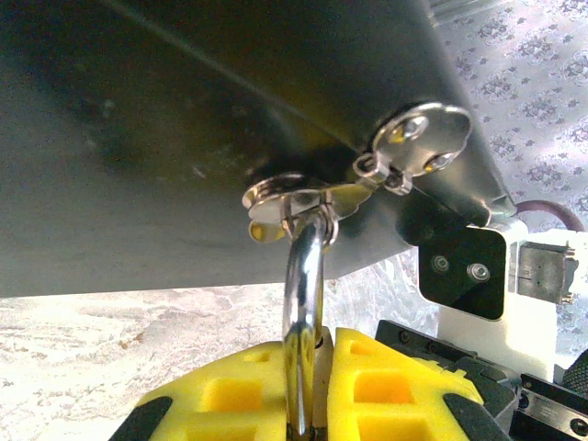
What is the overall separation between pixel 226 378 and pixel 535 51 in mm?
793

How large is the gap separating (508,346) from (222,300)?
0.464 feet

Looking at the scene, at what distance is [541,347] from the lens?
0.151 metres

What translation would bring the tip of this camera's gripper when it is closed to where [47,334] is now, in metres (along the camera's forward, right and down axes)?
(0.036, -0.092, 0.006)

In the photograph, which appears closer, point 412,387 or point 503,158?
point 412,387

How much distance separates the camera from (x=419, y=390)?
2.60 inches

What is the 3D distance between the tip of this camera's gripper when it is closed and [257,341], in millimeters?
138

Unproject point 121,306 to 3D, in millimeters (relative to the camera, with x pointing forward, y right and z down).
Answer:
(152, -75, 36)

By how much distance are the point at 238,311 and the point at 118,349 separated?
7.2 centimetres

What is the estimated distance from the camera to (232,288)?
0.207 m

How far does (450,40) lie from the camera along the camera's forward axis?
0.727 m

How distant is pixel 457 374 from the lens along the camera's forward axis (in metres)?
0.142

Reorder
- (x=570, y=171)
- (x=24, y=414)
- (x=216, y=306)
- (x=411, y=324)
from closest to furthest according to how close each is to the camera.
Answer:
(x=24, y=414), (x=216, y=306), (x=411, y=324), (x=570, y=171)

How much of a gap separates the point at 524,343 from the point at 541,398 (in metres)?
0.022

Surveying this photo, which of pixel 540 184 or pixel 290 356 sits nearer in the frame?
pixel 290 356

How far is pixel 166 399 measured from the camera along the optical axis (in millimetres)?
62

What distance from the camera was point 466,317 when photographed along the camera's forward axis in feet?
0.560

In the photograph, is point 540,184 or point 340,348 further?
point 540,184

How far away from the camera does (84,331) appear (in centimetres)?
13.9

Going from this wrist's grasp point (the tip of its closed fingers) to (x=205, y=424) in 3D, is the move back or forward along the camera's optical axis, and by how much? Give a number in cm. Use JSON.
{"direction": "back", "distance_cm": 3.6}

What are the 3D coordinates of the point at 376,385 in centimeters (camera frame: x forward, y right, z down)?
(7.0, 1.5, 3.2)

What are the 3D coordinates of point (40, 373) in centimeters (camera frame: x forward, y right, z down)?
(12.6, -9.1, 5.4)

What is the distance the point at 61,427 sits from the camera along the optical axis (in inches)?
5.14

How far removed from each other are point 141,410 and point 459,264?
5.59 inches

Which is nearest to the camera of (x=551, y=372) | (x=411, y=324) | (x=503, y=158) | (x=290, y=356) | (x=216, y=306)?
(x=290, y=356)

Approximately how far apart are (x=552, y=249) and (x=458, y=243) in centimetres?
3.5

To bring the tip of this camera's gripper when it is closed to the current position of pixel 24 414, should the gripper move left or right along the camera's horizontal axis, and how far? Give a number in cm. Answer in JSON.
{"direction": "left", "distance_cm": 9.5}
